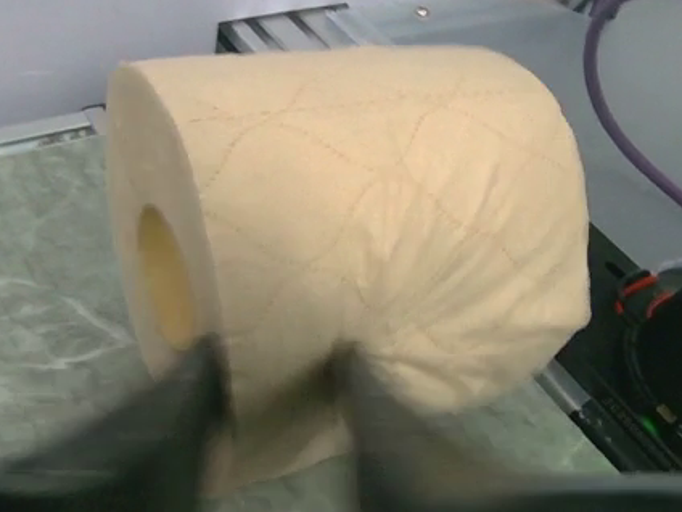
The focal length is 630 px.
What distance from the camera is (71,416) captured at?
0.191 metres

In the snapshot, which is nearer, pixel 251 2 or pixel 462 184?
pixel 462 184

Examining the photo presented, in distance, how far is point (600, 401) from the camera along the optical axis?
0.244m

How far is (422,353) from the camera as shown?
147 mm

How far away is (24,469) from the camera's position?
0.238ft

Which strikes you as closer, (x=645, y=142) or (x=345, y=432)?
(x=345, y=432)

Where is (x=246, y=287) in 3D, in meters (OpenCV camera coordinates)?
(-0.018, 0.006, 0.122)

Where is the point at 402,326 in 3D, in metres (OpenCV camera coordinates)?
(0.014, 0.016, 0.143)

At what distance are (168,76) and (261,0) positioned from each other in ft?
0.858

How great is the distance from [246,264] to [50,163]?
0.180 metres

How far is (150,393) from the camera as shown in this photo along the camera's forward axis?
0.103 meters

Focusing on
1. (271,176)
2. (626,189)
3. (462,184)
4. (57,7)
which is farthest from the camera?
(626,189)

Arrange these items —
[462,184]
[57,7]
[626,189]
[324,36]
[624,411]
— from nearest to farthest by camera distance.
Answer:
1. [462,184]
2. [624,411]
3. [57,7]
4. [626,189]
5. [324,36]

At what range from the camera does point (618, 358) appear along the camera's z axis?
25.4 centimetres

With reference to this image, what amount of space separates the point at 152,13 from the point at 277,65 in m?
0.218

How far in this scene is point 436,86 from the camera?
15.4 cm

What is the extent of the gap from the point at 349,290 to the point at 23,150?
0.653ft

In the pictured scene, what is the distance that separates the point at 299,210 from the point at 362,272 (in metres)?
0.019

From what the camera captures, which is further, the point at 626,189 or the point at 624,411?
the point at 626,189

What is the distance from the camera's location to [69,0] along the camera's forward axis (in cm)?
29.5

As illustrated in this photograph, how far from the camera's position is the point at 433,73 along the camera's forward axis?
0.517ft

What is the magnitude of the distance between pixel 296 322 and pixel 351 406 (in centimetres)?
2.0

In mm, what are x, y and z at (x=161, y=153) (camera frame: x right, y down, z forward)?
(-37, -21, 128)
